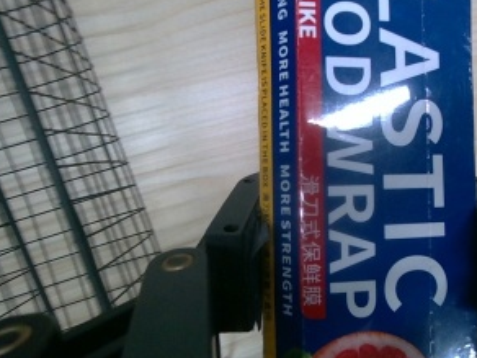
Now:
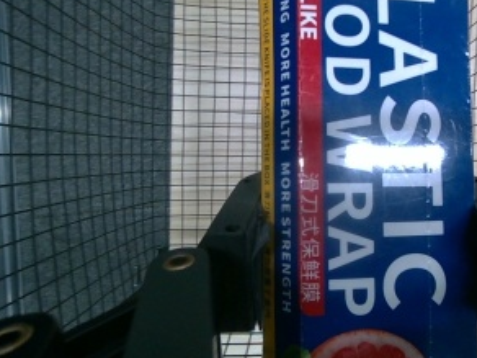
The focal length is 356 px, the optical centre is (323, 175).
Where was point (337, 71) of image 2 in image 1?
moved
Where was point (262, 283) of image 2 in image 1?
on the gripper
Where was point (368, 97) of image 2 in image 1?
moved
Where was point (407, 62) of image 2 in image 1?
moved
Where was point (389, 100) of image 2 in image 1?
moved
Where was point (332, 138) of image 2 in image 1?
moved
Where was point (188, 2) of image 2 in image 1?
out of view
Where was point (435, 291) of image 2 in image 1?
moved
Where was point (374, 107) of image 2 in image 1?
moved
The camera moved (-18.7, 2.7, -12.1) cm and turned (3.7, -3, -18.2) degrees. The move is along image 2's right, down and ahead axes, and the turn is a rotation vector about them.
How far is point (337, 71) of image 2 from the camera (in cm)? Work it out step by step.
Match in image 1: it moved, so can't triangulate
Depth by eye ≈ 7.9 cm
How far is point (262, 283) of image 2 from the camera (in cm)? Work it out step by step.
Match in image 1: it moves with the camera, so can't triangulate
Depth by eye ≈ 8.0 cm
